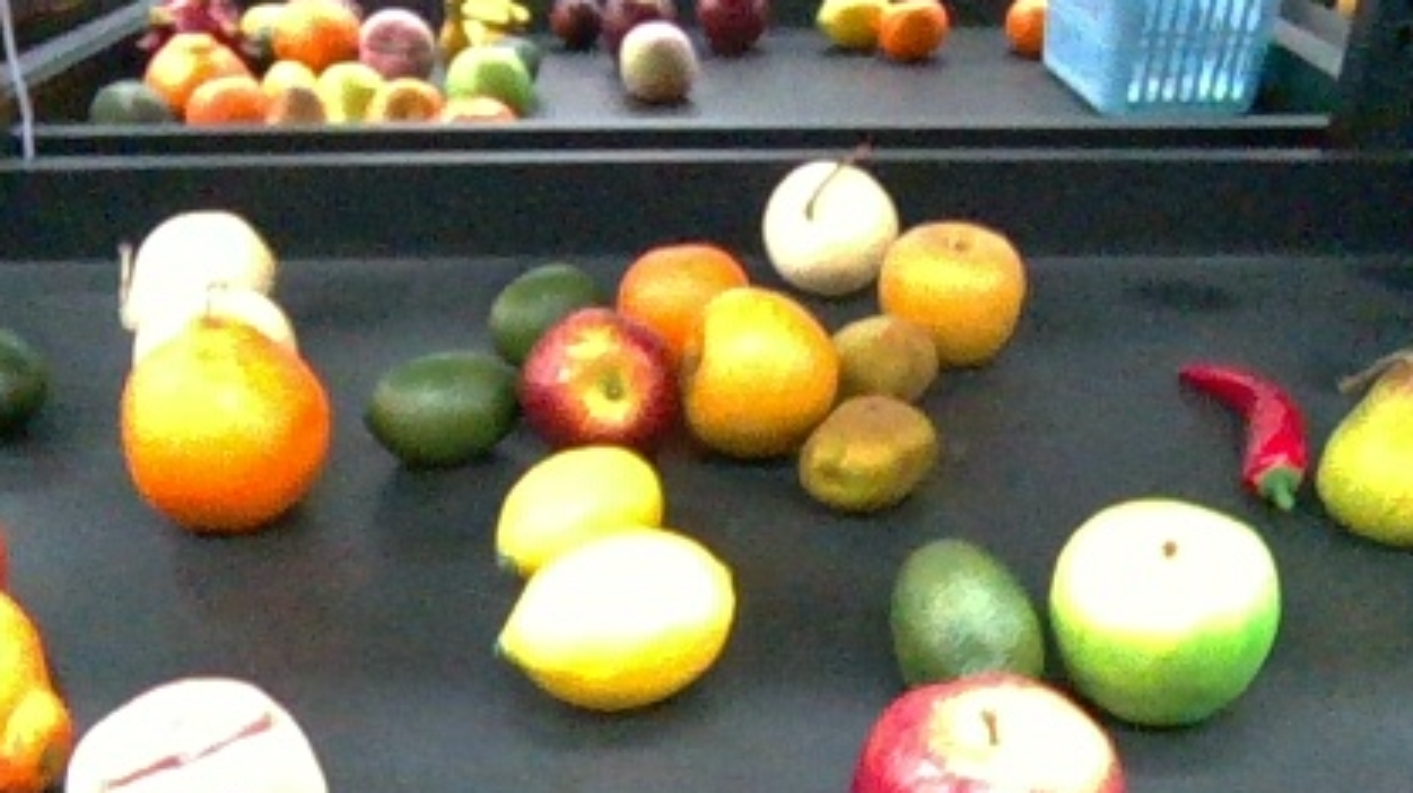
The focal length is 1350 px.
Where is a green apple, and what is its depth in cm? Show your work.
Location: (1167, 608)
Endpoints: (1048, 613), (1282, 613)
Apparent size = 1282 - 1048 = 234 px
Real size ~ 8.6 cm
Distance from the camera = focal length * real size / apparent size = 1350 * 8.6 / 234 = 49.6 cm
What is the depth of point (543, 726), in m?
0.53
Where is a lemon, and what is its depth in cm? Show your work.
Location: (615, 618)
Endpoints: (532, 573), (714, 664)
Apparent size = sqrt((714 - 532)**2 + (664 - 573)**2) = 203 px
Real size ~ 8.0 cm
Distance from the camera = focal length * real size / apparent size = 1350 * 8.0 / 203 = 53.2 cm
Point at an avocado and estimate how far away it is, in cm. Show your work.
Location: (967, 611)
Endpoints: (888, 615), (1033, 604)
Apparent size = sqrt((1033 - 888)**2 + (615 - 604)**2) = 145 px
Real size ~ 5.7 cm
Distance from the camera = focal length * real size / apparent size = 1350 * 5.7 / 145 = 53.1 cm
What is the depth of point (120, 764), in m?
0.40
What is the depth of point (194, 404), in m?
0.63
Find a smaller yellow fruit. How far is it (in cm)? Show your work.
Location: (577, 506)
Endpoints: (495, 534), (656, 470)
Apparent size = sqrt((656 - 495)**2 + (534 - 470)**2) = 173 px
Real size ~ 8.1 cm
Distance from the camera = focal length * real size / apparent size = 1350 * 8.1 / 173 = 63.2 cm
